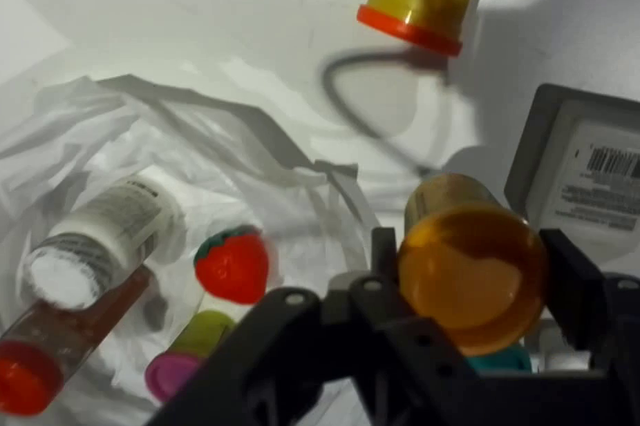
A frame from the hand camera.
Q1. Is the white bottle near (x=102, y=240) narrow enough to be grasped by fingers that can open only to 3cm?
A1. No.

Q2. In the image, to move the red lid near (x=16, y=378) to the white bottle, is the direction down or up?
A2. Up.

